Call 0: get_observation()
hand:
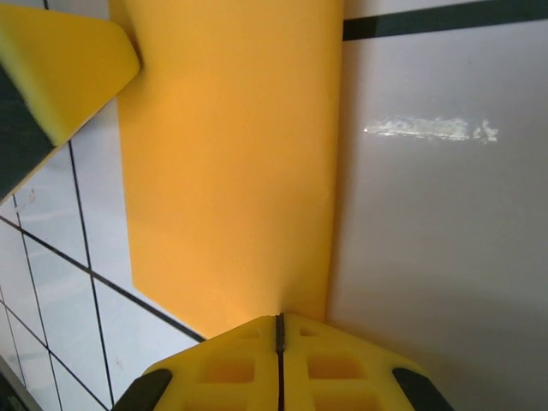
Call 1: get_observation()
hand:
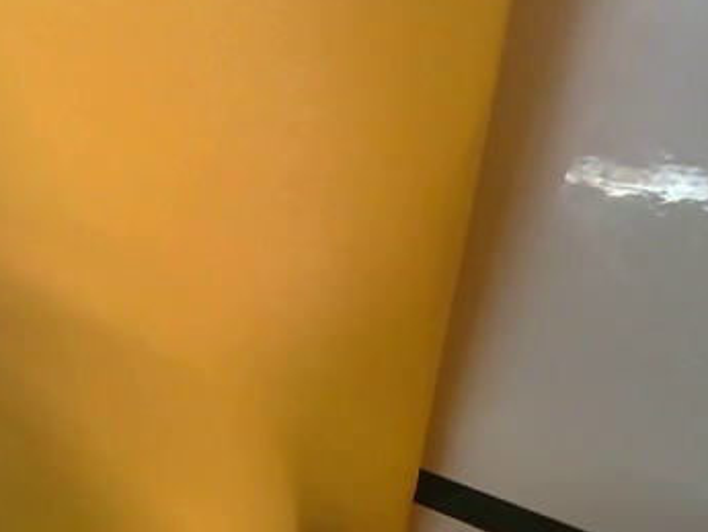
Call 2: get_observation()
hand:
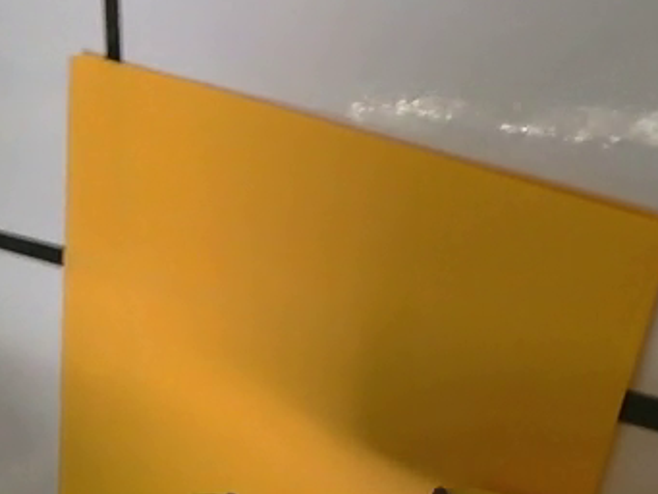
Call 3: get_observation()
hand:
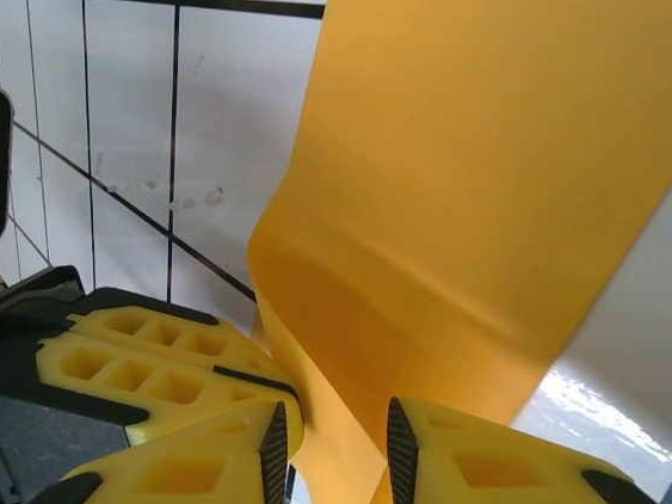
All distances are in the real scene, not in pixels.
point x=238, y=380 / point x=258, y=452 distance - 0.05 meters
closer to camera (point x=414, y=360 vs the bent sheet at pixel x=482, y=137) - The bent sheet at pixel x=482, y=137
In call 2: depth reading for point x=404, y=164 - 0.09 meters
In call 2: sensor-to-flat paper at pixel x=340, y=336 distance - 0.10 meters
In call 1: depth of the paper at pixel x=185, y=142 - 0.09 meters
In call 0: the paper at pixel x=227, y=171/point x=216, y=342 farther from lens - The paper at pixel x=227, y=171
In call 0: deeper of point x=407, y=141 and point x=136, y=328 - Point x=136, y=328
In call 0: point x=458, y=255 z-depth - 0.07 meters
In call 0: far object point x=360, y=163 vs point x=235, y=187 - Point x=235, y=187
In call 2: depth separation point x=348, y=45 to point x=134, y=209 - 0.03 meters
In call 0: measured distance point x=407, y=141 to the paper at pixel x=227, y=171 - 0.05 meters
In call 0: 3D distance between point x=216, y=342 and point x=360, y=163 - 0.05 meters
